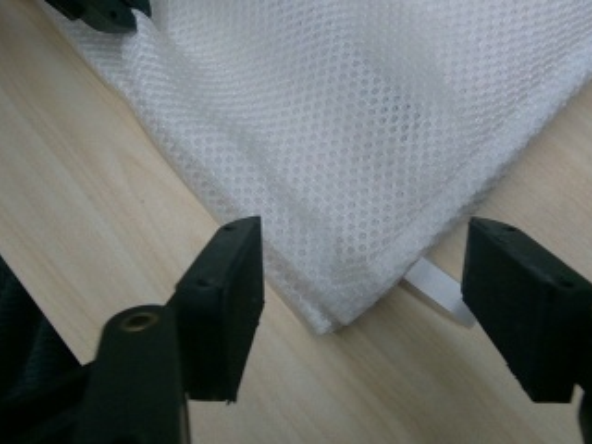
Operator: camera to the small white tag @ x=441, y=287 distance pls
A rough figure will do. Spell it out.
Robot: one hundred forty-five millimetres
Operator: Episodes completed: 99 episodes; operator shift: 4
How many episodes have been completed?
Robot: 99 episodes
Operator: Using depth, how far is the small white tag @ x=441, y=287 from the spot at x=413, y=221? A rough figure will do. Spell it out.
Robot: twenty-seven millimetres
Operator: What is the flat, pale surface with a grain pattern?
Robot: A wood-look tabletop or floor
Operator: From this vantage point, how far off is the spot at x=87, y=117? A rough figure will do. Spell it out.
Robot: one hundred eighty-five millimetres
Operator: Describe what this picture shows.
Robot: A robot gripper's black jaws are positioned around the corner of a white mesh cloth item with a small tag, lying on a light wood-grain surface, with another dark gripper at the top left.
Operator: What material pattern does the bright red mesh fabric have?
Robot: The mesh fabric is white, not red.
Operator: What distance separates the spot at x=509, y=398 from the camera? A rough figure will do. Spell it out.
Robot: one hundred thirty-six millimetres
